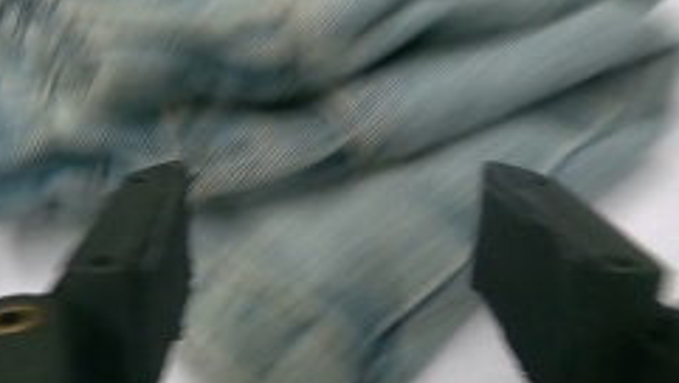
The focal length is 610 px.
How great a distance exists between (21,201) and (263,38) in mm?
65

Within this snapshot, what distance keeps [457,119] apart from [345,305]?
0.049m

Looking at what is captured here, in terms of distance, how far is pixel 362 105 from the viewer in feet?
0.410

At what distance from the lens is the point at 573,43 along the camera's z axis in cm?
13.8

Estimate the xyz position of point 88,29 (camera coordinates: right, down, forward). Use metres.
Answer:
(-0.049, -0.032, 0.115)

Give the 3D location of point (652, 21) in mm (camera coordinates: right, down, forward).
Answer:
(69, -38, 142)

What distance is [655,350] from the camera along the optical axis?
71 mm

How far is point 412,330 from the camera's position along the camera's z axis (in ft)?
0.349

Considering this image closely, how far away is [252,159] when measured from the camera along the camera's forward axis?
4.81 inches

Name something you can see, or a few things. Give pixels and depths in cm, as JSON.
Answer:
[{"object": "folded denim", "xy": [308, 136], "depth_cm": 12.4}]

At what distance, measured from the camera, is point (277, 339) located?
0.101m

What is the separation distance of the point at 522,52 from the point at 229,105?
0.064 m

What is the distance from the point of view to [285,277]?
10.9cm

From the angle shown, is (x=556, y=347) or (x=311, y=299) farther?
(x=311, y=299)

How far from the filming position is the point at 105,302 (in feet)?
0.221

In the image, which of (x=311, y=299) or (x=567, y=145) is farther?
(x=567, y=145)
